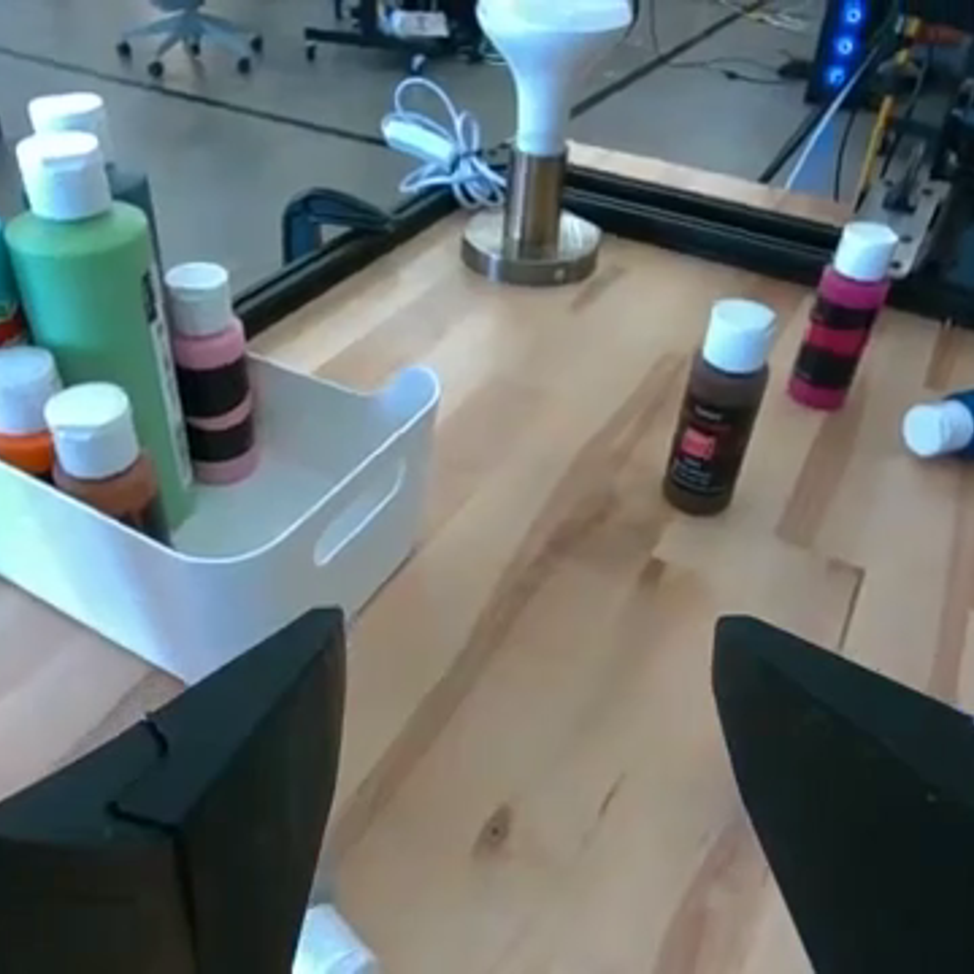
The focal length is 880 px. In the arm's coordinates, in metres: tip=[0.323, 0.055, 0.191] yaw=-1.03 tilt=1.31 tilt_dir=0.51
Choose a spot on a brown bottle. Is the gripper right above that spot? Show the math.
Brown bottle: at (721, 407)
Spot straight below the gripper: below the picture
Gap right in the picture ≈ 0.117 m
Gap up in the picture ≈ 0.253 m
Picture right, in the arm's axes = (cos(yaw), sin(yaw)) = (cos(-1.03), sin(-1.03)) = (0.515, -0.857)
Picture up, in the arm's axes = (-sin(yaw), cos(yaw)) = (0.857, 0.515)
Move = gap right * picture right + gap up * picture up = 0.117 * (0.515, -0.857) + 0.253 * (0.857, 0.515) = (0.277, 0.030) m
Goal = tip + move = (0.323, 0.055) + (0.277, 0.030) = (0.600, 0.085) m
Distance to move = sqrt(0.277^2 + 0.030^2) = 0.279 m
Lined up (within 0.02 m)? 0.279 >= 0.02, so no
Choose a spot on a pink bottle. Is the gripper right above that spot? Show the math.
Pink bottle: at (842, 320)
Spot straight below the gripper: below the picture
Gap right in the picture ≈ 0.207 m
Gap up in the picture ≈ 0.351 m
Picture right, in the arm's axes = (cos(yaw), sin(yaw)) = (cos(-1.03), sin(-1.03)) = (0.515, -0.857)
Picture up, in the arm's axes = (-sin(yaw), cos(yaw)) = (0.857, 0.515)
Move = gap right * picture right + gap up * picture up = 0.207 * (0.515, -0.857) + 0.351 * (0.857, 0.515) = (0.407, 0.003) m
Goal = tip + move = (0.323, 0.055) + (0.407, 0.003) = (0.730, 0.058) m
Distance to move = sqrt(0.407^2 + 0.003^2) = 0.407 m
Lined up (within 0.02 m)? 0.407 >= 0.02, so no
